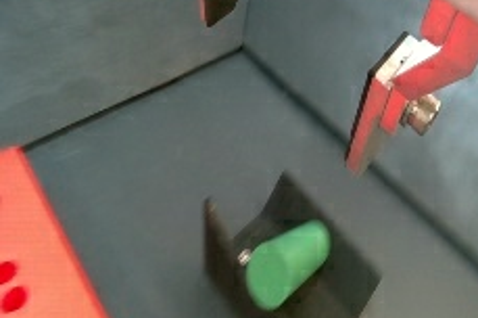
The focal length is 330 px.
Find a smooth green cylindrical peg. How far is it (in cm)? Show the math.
Position in the image: (282, 262)
Edges: (267, 241), (304, 281)
Apparent size = √((304 − 267)² + (281 − 241)²) = 54 px
Actual size ≈ 3.9 cm
Distance = focal length × actual size / apparent size = 330 × 3.9 / 54 = 23.8 cm
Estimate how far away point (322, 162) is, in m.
0.41
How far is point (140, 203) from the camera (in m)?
0.34
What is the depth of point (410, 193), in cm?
38.2
